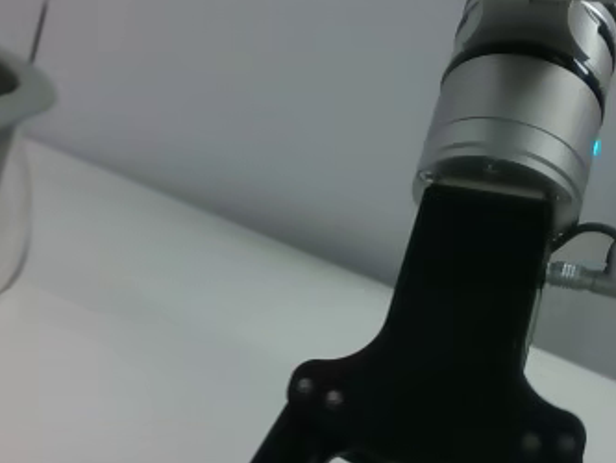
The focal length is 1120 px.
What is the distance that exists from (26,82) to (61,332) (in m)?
0.319

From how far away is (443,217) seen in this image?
0.368 meters

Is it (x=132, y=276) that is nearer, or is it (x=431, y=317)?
(x=431, y=317)

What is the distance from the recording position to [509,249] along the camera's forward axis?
1.181 ft

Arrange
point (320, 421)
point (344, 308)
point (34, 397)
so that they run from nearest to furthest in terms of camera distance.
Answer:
point (320, 421), point (34, 397), point (344, 308)

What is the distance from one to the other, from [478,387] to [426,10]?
1.763 ft

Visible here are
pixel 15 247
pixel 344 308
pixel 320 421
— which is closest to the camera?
pixel 320 421

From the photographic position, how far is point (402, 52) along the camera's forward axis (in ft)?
2.761

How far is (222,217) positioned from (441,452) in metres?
0.552

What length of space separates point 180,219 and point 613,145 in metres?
0.336

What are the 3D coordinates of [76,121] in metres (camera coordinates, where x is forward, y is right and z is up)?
(0.893, -0.182, 0.086)

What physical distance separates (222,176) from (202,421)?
35.6cm

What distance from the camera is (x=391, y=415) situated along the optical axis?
338 millimetres

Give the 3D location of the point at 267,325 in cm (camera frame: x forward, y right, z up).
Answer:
(69.8, -2.5, -5.8)

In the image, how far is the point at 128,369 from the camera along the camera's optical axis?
0.583m

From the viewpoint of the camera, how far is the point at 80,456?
1.610ft

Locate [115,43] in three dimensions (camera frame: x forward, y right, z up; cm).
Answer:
(87.5, -14.7, 14.4)

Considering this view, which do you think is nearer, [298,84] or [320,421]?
[320,421]

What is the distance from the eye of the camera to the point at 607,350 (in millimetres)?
1004

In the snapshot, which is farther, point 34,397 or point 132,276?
point 132,276

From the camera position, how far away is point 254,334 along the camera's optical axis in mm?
676

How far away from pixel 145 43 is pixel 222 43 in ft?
0.199

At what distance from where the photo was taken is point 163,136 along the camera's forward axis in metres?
0.885
